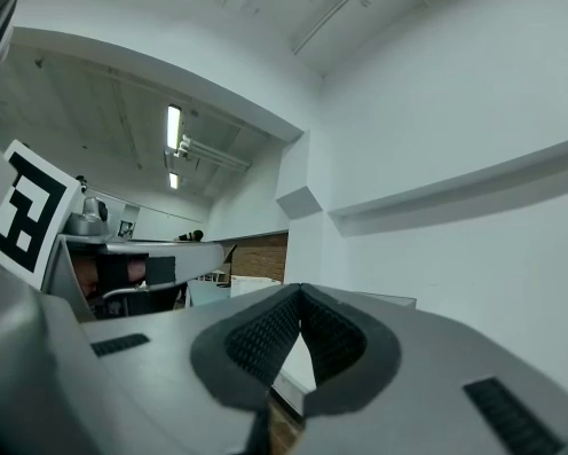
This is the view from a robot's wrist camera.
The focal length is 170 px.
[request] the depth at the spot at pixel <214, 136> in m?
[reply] 2.82 m.
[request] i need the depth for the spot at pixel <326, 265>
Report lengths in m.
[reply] 1.04 m.
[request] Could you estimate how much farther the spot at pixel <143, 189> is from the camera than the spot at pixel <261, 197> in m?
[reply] 2.48 m.
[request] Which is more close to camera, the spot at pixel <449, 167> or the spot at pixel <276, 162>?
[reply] The spot at pixel <449, 167>.
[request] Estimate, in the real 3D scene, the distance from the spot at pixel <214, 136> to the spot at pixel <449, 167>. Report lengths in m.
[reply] 3.35 m.
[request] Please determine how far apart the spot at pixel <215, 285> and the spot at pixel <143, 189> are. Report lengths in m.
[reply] 4.99 m.
